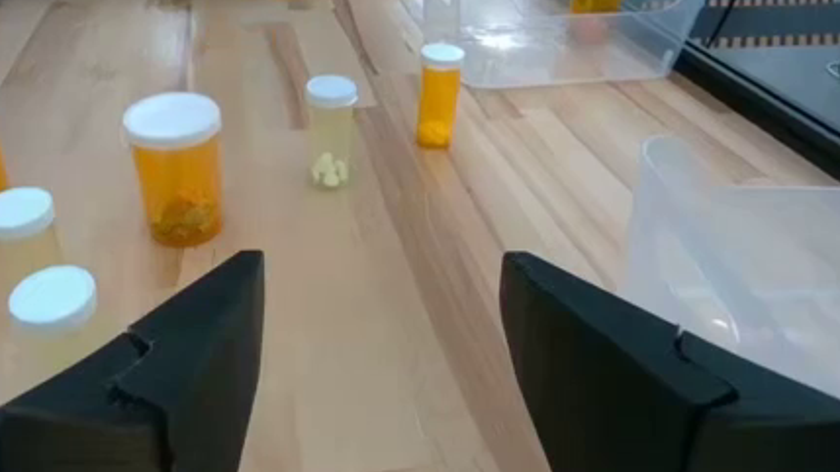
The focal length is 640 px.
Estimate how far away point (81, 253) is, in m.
0.322
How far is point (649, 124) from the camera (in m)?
0.443
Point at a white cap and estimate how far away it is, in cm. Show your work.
Location: (171, 122)
Endpoints: (124, 121), (220, 121)
Size in the image = 220 − 124 = 96 px
True size ≈ 4.5 cm
Depth = focal length × true size ÷ size in the image = 640 × 4.5 ÷ 96 = 30.0 cm
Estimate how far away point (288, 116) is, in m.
0.445
